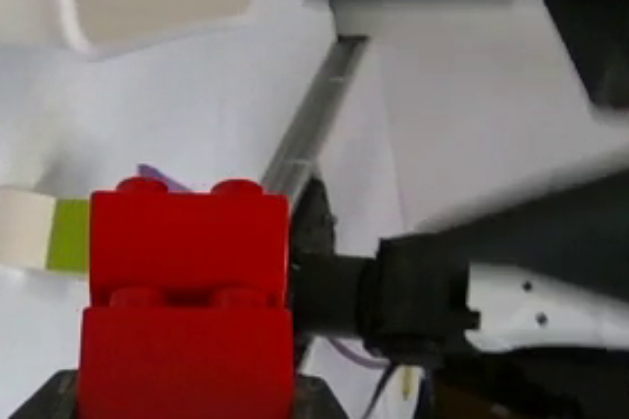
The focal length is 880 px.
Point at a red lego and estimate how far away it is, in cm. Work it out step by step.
Pixel: (186, 350)
Opposite edges: (83, 339), (292, 339)
Size in pixels = 292 - 83 = 209 px
Real size: about 3.1 cm
Depth = focal length * real size / size in pixels = 880 * 3.1 / 209 = 13.1 cm
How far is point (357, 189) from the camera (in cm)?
80.3
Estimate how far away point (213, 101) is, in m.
0.548
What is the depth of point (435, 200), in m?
0.921
